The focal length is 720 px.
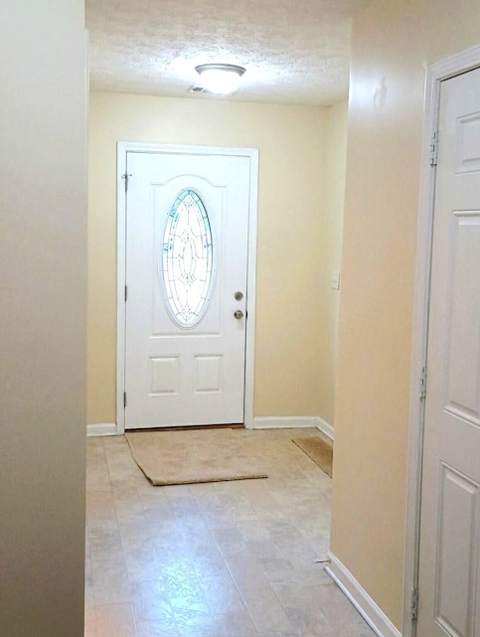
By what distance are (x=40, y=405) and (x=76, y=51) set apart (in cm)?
96

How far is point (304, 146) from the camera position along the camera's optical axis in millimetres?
5305

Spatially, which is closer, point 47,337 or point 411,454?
point 47,337

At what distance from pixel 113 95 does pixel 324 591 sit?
3.45 m

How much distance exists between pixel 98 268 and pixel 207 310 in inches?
33.3

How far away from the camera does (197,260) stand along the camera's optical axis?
521 centimetres

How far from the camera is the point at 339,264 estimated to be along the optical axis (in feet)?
17.0

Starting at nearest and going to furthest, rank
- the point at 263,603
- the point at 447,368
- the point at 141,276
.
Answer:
the point at 447,368 < the point at 263,603 < the point at 141,276

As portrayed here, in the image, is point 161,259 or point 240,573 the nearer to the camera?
point 240,573

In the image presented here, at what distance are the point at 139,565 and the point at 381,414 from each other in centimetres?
131

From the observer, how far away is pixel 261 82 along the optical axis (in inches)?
173

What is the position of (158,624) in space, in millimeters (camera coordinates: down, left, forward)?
(1165, 311, 2768)

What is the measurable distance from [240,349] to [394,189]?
9.45ft

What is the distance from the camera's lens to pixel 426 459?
2465 millimetres

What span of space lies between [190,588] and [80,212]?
1.82 m

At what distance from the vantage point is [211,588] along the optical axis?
3065mm

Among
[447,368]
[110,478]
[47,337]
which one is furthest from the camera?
[110,478]

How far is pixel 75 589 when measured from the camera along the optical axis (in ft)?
6.72

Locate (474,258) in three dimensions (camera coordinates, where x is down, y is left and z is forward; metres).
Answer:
(-0.18, -0.70, 2.17)

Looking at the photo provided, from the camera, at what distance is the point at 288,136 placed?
5264 mm

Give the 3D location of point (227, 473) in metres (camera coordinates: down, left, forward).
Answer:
(0.95, 0.08, 4.46)

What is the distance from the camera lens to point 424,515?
2.47 m

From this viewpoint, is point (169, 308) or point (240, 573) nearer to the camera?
point (240, 573)
